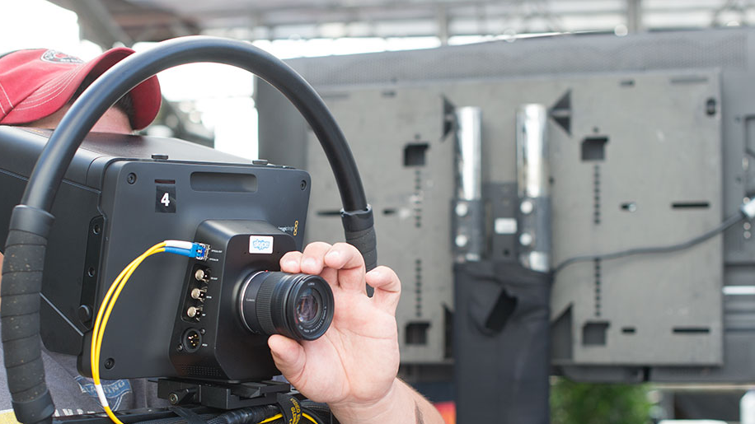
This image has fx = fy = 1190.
Please tell me the depth of the red baseball cap located at 46,89 as seen from the camera. Answer in feet. Roughly is fine. Number only.
5
Distance of the camera handle hoop located at 40,226 from the lens? Answer in feet. Roughly is fine. Number only.
4
Judging from the image, how far is the spot at 419,230 from the red baseball cap located at 46,89? Answer in feet. Roughly is fine. Number only.
3
